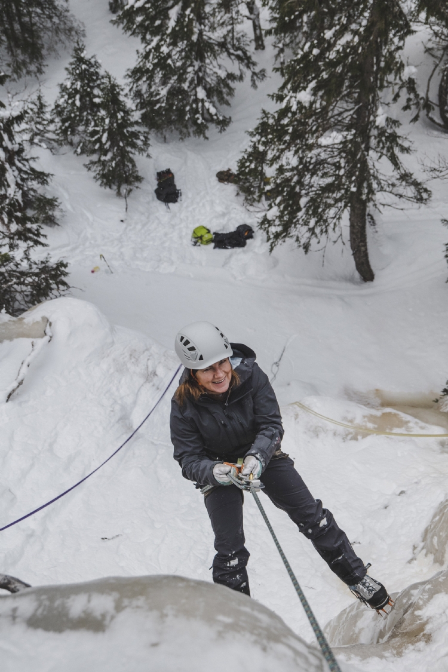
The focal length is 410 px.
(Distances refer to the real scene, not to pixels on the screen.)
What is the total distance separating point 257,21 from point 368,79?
15037mm

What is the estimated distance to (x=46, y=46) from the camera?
21.2m

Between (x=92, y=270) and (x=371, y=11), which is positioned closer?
(x=371, y=11)

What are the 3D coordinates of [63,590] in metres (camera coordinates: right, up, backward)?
(-0.57, -0.91, -1.45)

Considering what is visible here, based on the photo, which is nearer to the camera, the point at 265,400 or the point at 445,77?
the point at 265,400

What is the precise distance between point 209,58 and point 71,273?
1021cm

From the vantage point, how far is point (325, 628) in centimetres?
315

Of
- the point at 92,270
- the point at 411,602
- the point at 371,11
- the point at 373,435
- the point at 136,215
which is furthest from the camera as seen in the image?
the point at 136,215

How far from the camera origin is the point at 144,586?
1438mm

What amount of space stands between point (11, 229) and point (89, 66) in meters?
8.86

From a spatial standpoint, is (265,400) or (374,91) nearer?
(265,400)

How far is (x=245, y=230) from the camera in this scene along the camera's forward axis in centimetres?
1243

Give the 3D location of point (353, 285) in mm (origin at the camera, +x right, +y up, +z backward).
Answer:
(3315, 1280, -10367)

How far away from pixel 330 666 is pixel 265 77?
19961mm

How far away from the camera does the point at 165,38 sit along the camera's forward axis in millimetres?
13102

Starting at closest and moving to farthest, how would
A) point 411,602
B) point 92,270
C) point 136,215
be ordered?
point 411,602
point 92,270
point 136,215

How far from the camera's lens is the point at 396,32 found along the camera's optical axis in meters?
6.60

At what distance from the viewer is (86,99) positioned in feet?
47.2

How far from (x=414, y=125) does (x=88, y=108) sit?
1173cm

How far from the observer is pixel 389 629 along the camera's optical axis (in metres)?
2.50

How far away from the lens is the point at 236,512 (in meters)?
2.78

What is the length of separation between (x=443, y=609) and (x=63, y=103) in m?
17.7

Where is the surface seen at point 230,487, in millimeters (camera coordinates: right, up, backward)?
(48, -1047, -2814)
